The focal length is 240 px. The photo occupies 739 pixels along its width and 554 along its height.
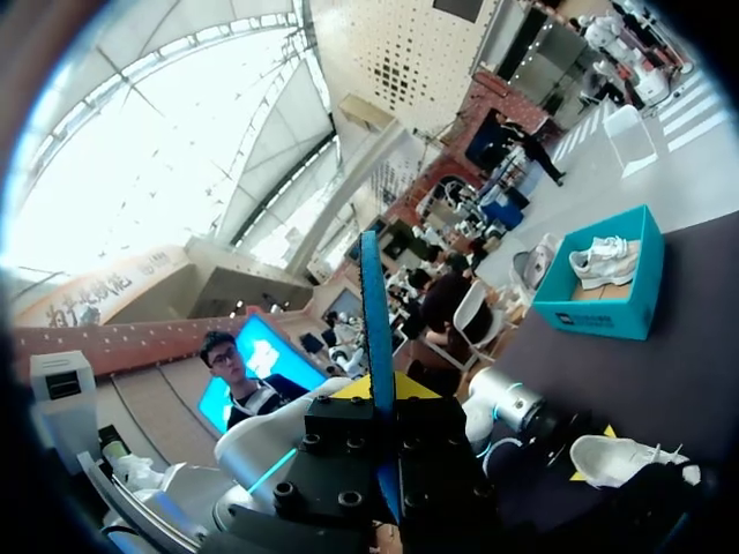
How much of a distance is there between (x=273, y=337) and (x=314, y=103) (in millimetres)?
7358

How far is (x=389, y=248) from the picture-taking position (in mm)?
7268

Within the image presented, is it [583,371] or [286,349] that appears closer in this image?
[583,371]

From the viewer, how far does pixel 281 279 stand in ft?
23.259

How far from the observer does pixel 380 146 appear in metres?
6.500

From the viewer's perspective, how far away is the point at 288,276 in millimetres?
7576

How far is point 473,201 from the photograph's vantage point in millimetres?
5209

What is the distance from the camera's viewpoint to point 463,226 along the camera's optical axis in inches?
215.41

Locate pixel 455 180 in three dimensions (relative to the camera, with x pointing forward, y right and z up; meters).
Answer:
(6.163, 1.915, 2.872)

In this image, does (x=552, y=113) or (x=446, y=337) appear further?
(x=552, y=113)

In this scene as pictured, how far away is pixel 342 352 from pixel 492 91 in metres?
7.166

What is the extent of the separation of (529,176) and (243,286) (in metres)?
8.142

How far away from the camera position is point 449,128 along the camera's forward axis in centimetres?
565.7

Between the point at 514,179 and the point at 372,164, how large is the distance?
4205 millimetres

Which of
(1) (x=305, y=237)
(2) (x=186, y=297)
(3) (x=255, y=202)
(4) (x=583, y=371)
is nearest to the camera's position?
(4) (x=583, y=371)

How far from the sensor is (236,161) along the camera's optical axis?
188.84 inches

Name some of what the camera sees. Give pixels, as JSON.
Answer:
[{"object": "insole", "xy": [375, 335]}]

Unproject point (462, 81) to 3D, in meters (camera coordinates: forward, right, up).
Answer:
(4.574, 2.019, 5.402)
